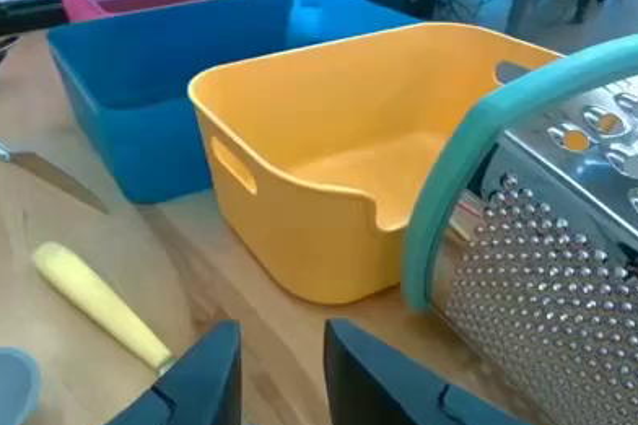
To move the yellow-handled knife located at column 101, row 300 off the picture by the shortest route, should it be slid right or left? Left.
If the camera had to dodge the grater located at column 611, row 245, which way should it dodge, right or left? Left.
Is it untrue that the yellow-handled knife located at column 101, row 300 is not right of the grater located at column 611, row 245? No.
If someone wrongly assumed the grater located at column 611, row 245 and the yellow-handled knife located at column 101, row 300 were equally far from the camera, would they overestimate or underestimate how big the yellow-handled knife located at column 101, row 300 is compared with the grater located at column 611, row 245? Underestimate.
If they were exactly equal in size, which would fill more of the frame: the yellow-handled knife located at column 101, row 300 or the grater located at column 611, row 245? The grater.
